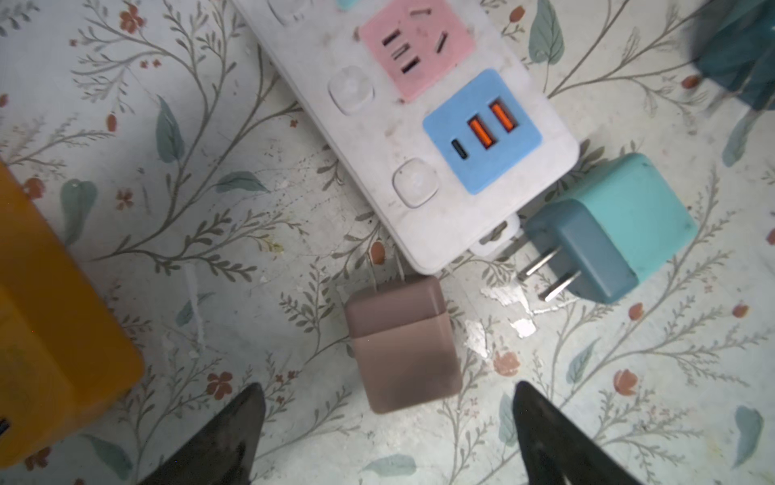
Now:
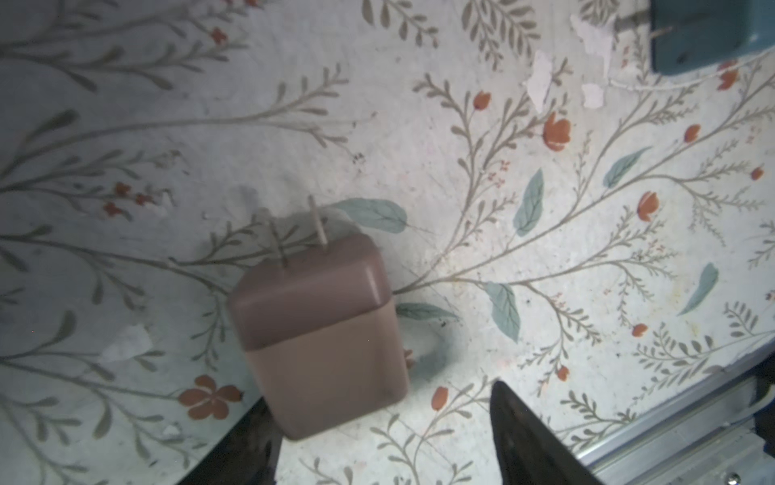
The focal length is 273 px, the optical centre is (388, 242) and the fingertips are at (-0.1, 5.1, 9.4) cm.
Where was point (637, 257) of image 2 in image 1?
[641, 428]
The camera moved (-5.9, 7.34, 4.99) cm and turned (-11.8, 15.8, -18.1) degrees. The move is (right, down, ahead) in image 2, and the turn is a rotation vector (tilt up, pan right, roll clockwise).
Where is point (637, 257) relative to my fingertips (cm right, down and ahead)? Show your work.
Match in image 1: (641, 428)
Lens distortion: small
Corrected for the turn = (641, 428) rotated by (11.8, -15.8, 18.1) degrees = (468, 376)
Disparity in x = 468 - 637 = -169 px
Pixels from centre = 468 - 388 = 80 px
Depth = (focal length × move right - pixels from centre × move ahead) / disparity = (273 × (-5.9) - 80 × 4.99) / (-169) = (-1610.7 - 399.2) / (-169) = -2009.9 / (-169) = 11.9 cm
Right of the camera = (x - centre x) × depth / focal length = (637 - 388) × 11.9 / 273 = 10.9 cm
Down from the camera = (y - centre y) × depth / focal length = (257 - 242) × 11.9 / 273 = 0.7 cm
Offset = (right, down, depth) - fingertips = (10.9, 0.7, 11.9) - (-0.1, 5.1, 9.4) = (11.0, -4.4, 2.5) cm
If I closed now, would that point be between the fingertips? no
